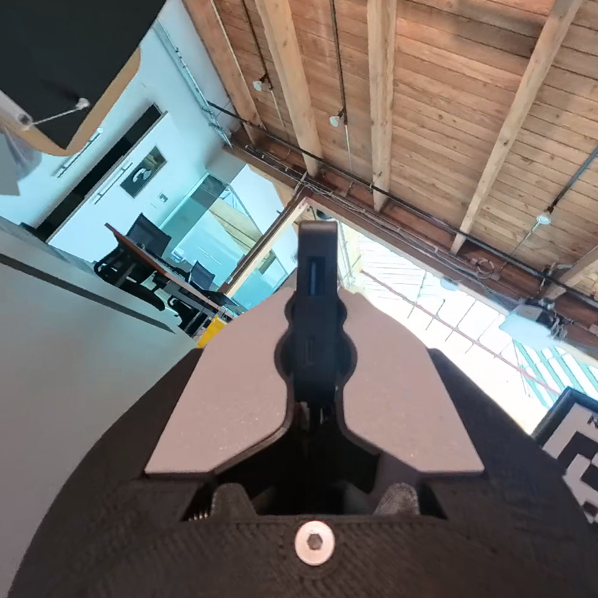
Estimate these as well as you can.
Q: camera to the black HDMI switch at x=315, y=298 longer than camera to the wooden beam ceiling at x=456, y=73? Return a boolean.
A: false
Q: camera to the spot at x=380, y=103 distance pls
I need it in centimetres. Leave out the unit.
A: 322.1
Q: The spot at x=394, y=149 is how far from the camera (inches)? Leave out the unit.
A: 156.9
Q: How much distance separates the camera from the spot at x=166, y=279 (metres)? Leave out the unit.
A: 2.589
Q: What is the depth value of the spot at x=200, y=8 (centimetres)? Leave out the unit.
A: 407.0
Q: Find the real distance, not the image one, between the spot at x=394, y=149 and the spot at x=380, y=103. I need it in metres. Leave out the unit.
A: 0.852
